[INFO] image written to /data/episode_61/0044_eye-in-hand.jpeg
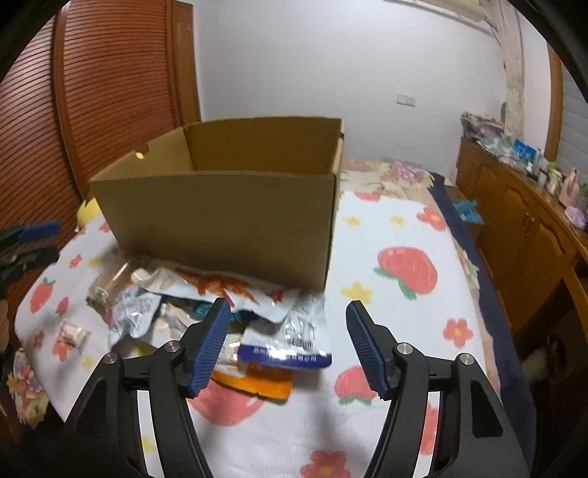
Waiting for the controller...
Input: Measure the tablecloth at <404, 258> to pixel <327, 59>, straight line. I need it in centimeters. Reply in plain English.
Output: My estimate is 191.2cm.
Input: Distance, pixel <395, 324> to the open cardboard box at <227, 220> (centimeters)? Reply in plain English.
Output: 17.6cm or so.
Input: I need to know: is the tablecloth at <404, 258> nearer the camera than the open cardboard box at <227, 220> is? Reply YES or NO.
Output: NO
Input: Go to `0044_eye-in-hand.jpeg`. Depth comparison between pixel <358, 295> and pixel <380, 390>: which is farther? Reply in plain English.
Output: Pixel <358, 295> is the farther one.
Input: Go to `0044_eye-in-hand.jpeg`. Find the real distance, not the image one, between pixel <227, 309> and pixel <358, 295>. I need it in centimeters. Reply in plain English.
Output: ~14.3cm
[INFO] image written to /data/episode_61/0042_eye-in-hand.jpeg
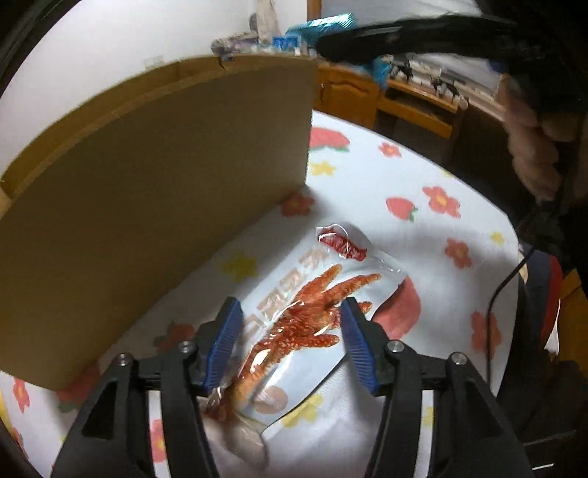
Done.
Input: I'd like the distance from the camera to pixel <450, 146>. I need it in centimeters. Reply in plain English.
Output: Somewhere near 93.4cm.
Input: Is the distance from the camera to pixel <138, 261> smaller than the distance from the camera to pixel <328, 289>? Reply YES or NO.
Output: YES
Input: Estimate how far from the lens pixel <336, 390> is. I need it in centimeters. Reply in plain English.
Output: 11.7cm or so.
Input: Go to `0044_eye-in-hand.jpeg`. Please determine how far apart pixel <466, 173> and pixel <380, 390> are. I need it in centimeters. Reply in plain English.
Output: 204.9cm
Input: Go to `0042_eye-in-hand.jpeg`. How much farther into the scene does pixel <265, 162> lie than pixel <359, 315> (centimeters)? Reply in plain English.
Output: Pixel <265, 162> sits 5.6cm further back.
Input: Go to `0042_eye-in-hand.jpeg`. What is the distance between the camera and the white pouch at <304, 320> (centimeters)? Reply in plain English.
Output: Estimated at 13.6cm.
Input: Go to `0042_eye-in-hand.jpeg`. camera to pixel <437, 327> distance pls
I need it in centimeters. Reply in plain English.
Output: Somewhere near 13.9cm.
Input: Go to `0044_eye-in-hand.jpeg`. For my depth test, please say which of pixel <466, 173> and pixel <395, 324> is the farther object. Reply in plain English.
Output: Pixel <466, 173> sits farther back.
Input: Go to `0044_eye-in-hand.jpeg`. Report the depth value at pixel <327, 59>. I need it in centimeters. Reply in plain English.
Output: I'd estimate 138.3cm.
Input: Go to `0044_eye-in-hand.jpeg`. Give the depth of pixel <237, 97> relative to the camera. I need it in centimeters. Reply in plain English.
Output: That's 177.8cm.
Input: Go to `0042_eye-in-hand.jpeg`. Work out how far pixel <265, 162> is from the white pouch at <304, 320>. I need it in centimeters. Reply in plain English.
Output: Roughly 11.4cm.
